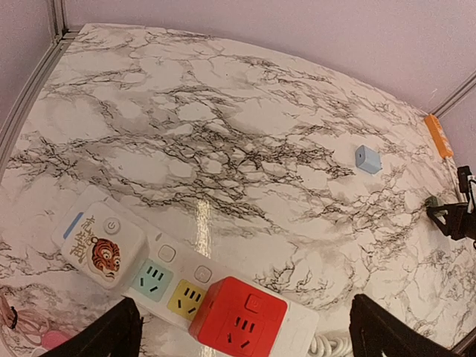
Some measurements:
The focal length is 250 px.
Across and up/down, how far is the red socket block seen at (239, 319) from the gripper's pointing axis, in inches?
0.2 inches to the left, 3.2 inches down
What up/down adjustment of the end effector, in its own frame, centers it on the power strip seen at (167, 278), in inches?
3.6 inches down
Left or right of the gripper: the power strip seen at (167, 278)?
left
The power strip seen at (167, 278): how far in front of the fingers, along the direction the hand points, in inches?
4.1 inches
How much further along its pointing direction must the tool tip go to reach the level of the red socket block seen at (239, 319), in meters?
0.053 meters
